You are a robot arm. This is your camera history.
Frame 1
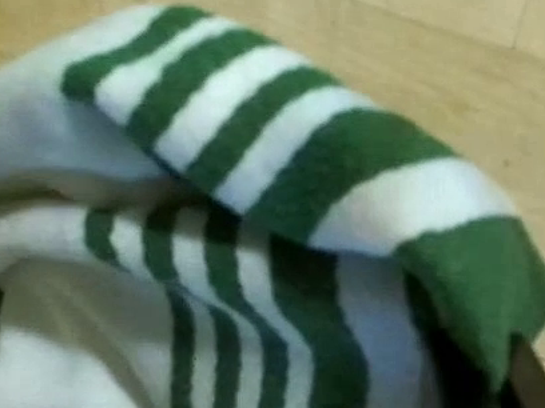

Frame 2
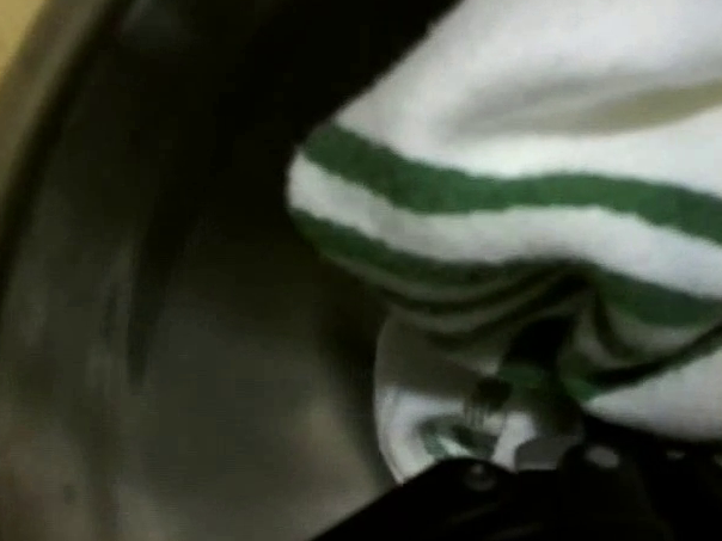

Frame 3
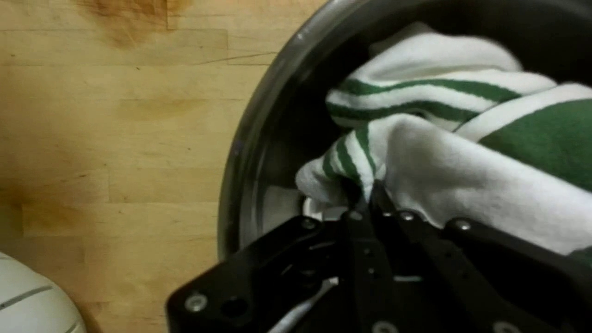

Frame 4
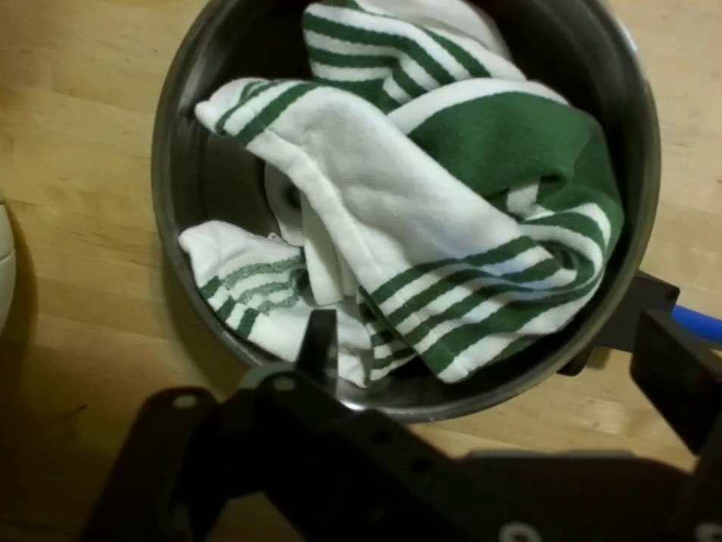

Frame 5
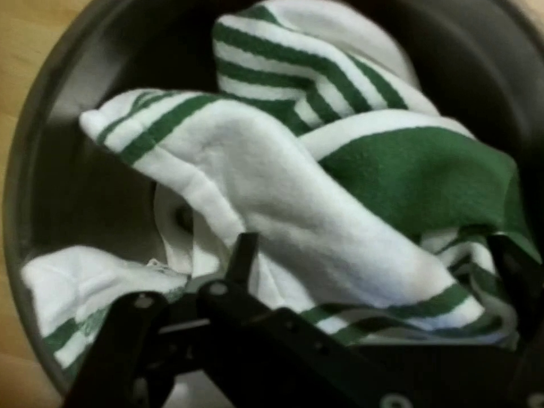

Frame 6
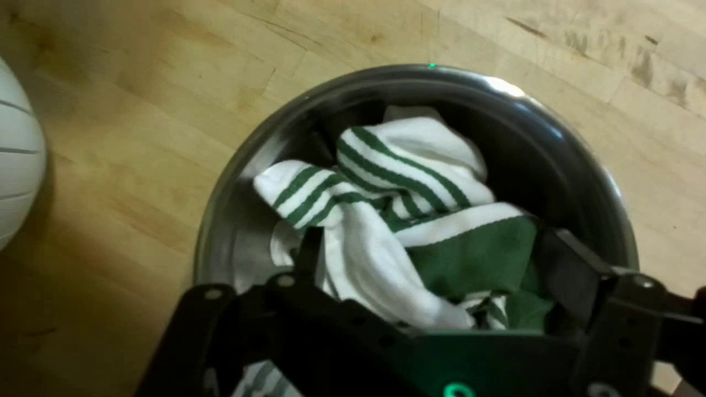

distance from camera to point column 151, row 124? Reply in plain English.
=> It's about 314 millimeters away.
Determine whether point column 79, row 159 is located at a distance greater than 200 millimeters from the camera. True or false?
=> True
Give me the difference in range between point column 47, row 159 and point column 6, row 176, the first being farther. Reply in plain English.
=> The gap is 80 millimeters.
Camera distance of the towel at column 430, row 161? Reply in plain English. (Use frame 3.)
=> 148 millimeters or so.
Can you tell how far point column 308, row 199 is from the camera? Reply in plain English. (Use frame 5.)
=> Its depth is about 143 millimeters.
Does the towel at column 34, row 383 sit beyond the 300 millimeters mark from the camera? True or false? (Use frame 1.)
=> False
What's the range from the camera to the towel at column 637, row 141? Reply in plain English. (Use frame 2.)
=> Its depth is about 106 millimeters.
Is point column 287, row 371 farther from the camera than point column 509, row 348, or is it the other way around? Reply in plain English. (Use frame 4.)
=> Point column 509, row 348 is more distant.
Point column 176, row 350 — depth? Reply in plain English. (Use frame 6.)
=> About 87 millimeters.
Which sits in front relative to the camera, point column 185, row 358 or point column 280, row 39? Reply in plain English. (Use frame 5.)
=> Point column 185, row 358, I think.
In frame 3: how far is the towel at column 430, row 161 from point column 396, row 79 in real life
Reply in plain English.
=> Around 44 millimeters, point to point.
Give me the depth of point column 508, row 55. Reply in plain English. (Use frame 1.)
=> It's 345 millimeters away.
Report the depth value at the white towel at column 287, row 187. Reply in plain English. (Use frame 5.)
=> About 146 millimeters.
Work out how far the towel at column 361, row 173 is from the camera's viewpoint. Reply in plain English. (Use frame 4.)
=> That's 230 millimeters.
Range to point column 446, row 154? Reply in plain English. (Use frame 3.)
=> Looks like 142 millimeters.
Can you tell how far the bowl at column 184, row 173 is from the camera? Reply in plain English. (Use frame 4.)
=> It's roughly 252 millimeters from the lens.
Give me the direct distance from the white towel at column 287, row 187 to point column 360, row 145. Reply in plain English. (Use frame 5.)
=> approx 34 millimeters
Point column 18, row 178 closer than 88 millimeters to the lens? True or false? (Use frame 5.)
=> False
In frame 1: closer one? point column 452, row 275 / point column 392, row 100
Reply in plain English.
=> Point column 452, row 275 is closer to the camera.
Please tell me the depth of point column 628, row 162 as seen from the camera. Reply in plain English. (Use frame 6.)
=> 301 millimeters, roughly.
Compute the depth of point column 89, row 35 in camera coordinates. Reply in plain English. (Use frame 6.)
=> It's about 312 millimeters away.
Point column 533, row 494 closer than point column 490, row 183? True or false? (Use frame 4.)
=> True
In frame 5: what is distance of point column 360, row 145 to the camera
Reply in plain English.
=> That's 156 millimeters.
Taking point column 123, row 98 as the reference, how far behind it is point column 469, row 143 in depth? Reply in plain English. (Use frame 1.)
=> It's 197 millimeters deeper.
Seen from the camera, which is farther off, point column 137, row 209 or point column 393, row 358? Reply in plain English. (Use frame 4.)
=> The more distant is point column 137, row 209.
